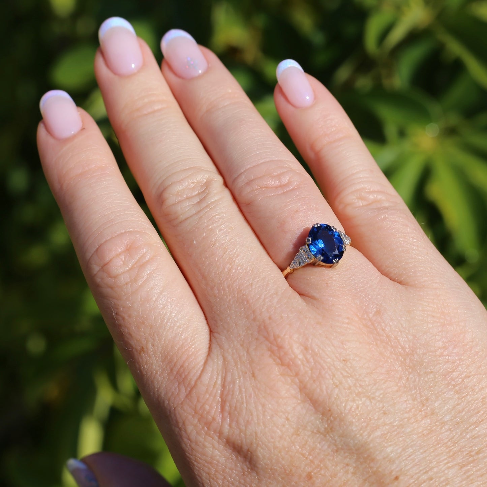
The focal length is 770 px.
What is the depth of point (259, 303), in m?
0.190
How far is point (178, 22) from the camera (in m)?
0.244
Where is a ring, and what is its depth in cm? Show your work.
Location: (320, 248)
Edge pixels: (282, 272), (343, 233)
Size in the image = √((343 - 282)² + (272 - 233)²) = 72 px
True size ≈ 1.8 cm
Depth = focal length · true size / size in the image = 770 · 1.8 / 72 = 19.2 cm
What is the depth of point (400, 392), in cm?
18.5
